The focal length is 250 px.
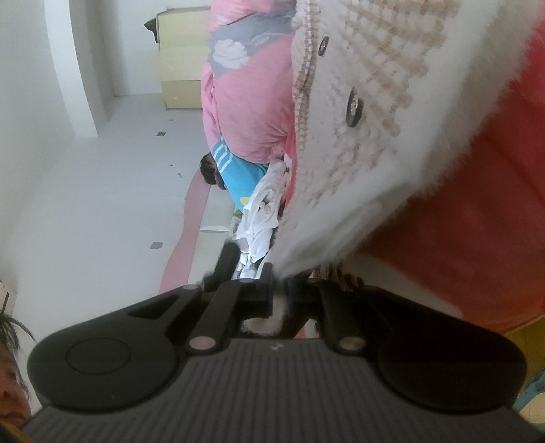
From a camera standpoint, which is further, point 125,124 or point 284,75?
point 125,124

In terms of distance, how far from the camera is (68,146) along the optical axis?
6.470ft

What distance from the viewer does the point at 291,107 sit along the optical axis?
1.943ft

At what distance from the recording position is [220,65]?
2.004 ft

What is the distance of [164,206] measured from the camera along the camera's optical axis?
5.612 feet

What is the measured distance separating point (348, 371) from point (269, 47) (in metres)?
0.633

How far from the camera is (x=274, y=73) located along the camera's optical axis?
0.547 meters

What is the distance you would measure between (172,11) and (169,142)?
1416mm

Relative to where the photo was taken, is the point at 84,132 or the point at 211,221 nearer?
the point at 211,221

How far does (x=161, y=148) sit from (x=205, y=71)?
61.73 inches

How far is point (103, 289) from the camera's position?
123.2 cm

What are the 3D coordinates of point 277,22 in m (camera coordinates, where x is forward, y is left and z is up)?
(0.492, 0.003, 0.451)

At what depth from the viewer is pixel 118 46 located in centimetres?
207.5

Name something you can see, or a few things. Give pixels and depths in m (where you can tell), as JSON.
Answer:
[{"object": "knit cardigan", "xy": [358, 136]}, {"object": "crumpled white cloth", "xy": [262, 211], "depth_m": 0.712}, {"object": "blue striped garment", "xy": [238, 174], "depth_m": 0.808}]

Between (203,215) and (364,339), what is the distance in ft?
5.408

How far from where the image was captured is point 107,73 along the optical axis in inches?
88.01

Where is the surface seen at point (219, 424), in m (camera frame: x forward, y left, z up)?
(0.033, 0.011, -0.039)

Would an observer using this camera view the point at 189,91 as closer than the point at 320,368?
No
